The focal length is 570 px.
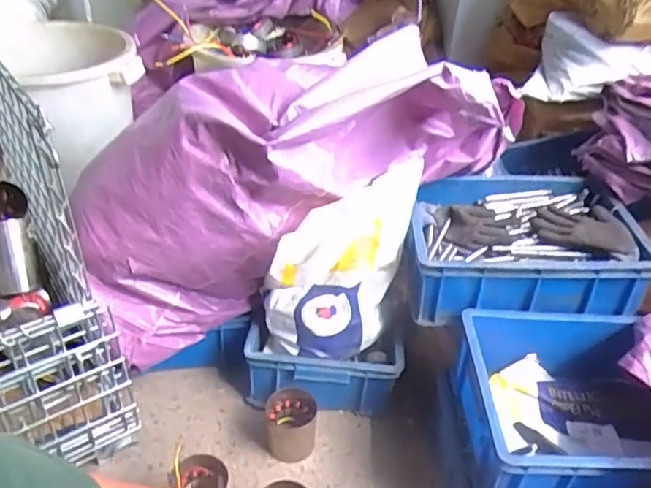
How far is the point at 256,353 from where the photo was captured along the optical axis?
3.461 ft

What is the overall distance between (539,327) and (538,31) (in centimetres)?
90.2

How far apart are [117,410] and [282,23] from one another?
40.72 inches

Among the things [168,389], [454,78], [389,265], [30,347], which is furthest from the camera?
[168,389]

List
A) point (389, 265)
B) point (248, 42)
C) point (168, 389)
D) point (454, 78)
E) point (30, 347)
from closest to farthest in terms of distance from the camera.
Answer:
point (30, 347)
point (454, 78)
point (389, 265)
point (168, 389)
point (248, 42)

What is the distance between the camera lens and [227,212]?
895mm

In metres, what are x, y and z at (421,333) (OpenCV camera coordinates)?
(0.175, 0.162, 1.039)

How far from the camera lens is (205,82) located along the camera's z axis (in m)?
0.938

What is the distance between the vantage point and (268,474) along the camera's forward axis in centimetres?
101.8

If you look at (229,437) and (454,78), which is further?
(229,437)

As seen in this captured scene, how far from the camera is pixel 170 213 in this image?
3.085ft

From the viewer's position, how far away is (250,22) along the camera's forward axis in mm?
1573

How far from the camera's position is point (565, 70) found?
4.333 ft

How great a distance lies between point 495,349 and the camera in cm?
103.3

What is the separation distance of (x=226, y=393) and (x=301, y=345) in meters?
0.228

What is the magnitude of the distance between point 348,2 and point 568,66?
21.73 inches

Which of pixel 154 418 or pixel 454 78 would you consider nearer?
pixel 454 78

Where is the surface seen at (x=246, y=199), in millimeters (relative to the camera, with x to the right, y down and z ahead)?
(-128, -72, 927)

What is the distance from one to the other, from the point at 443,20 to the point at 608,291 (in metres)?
1.300

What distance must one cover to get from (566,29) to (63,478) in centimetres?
140.8

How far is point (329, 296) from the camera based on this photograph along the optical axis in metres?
1.014

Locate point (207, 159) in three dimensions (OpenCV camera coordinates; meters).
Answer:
(-0.183, -0.131, 0.887)

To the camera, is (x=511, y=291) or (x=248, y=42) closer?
(x=511, y=291)
